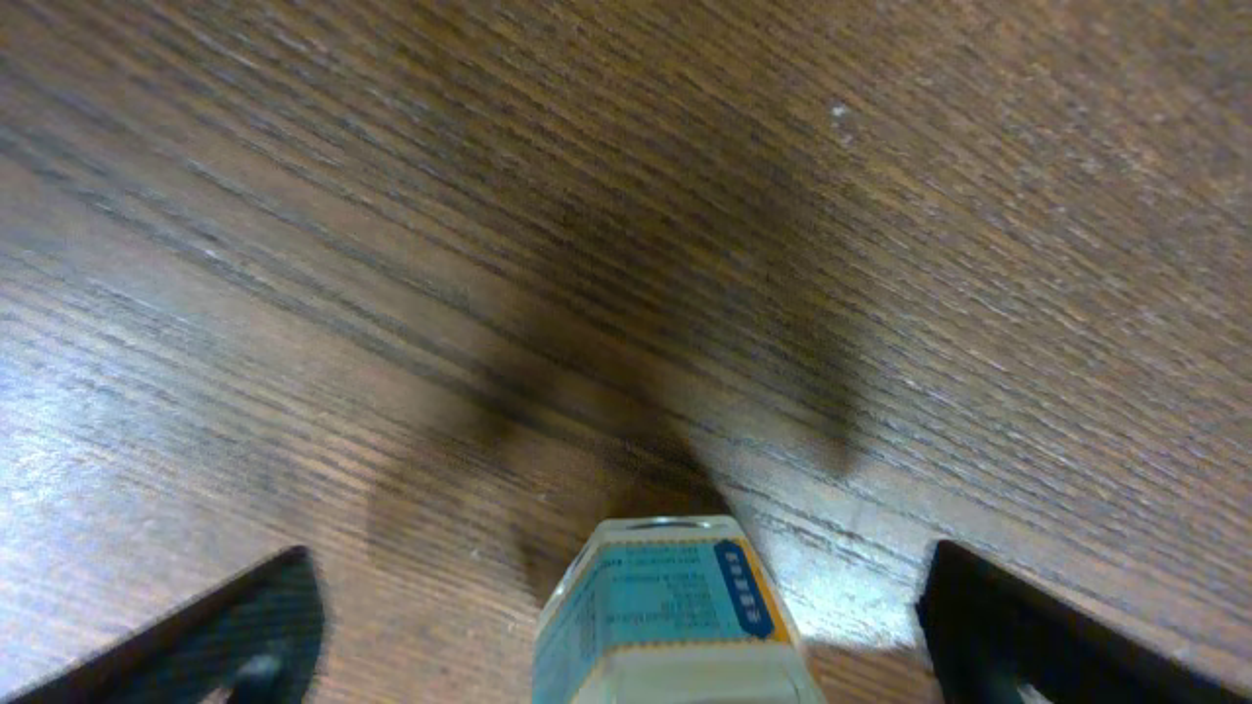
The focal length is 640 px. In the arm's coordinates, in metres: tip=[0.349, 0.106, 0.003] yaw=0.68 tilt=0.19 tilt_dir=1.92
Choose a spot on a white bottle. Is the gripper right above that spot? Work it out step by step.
White bottle: at (668, 628)
Going straight down, the gripper lands at: (622, 578)
Error right in the picture ≈ 0.005 m
Error up in the picture ≈ 0.001 m
Picture right, in the arm's axes = (cos(yaw), sin(yaw)) = (cos(0.68), sin(0.68)) = (0.778, 0.629)
Picture up, in the arm's axes = (-sin(yaw), cos(yaw)) = (-0.629, 0.778)
Move = error right * picture right + error up * picture up = 0.005 * (0.778, 0.629) + 0.001 * (-0.629, 0.778) = (0.003, 0.004) m
Target = tip + move = (0.349, 0.106) + (0.003, 0.004) = (0.352, 0.110) m
Distance to move = sqrt(0.003^2 + 0.004^2) = 0.005 m
Lined up (within 0.02 m)? 0.005 < 0.02, so yes
